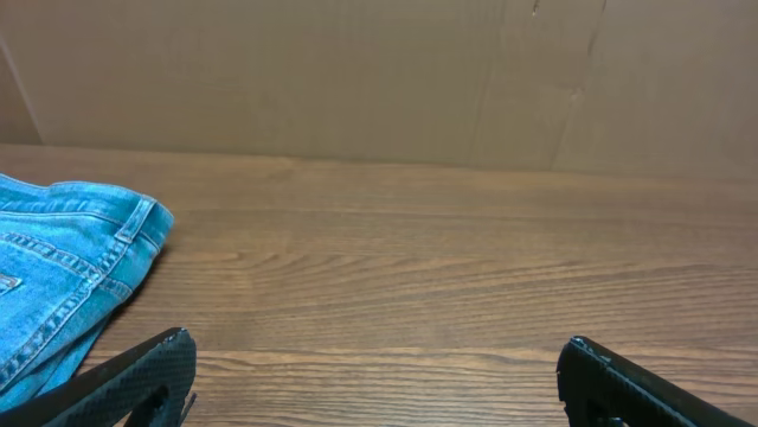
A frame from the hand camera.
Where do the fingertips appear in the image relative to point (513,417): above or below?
above
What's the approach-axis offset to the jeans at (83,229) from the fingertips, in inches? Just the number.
7.8
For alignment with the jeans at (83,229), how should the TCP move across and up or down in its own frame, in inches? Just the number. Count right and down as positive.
-9.4, 2.9
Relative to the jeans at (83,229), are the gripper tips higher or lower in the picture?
lower
